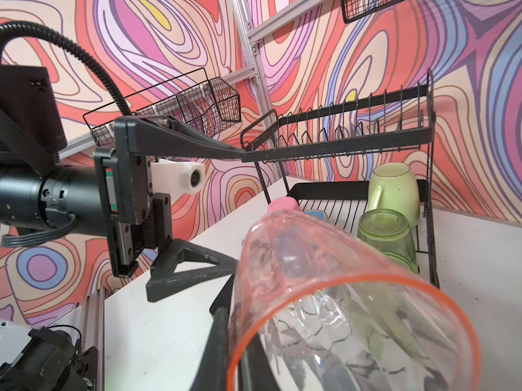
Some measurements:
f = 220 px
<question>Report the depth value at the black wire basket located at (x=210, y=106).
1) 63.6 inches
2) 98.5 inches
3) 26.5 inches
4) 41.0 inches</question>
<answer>3</answer>
